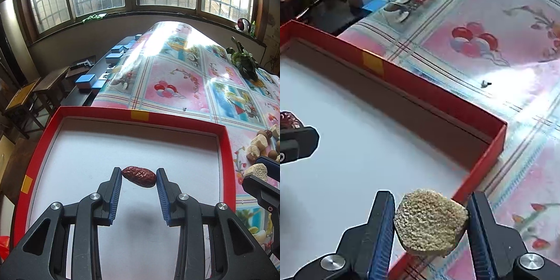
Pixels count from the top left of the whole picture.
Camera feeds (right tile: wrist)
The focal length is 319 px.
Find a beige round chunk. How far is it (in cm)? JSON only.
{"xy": [430, 223], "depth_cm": 11.1}
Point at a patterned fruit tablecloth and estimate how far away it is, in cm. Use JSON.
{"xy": [526, 35], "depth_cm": 29.3}
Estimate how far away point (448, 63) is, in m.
0.288
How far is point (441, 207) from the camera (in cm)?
11.4
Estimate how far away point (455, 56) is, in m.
0.291
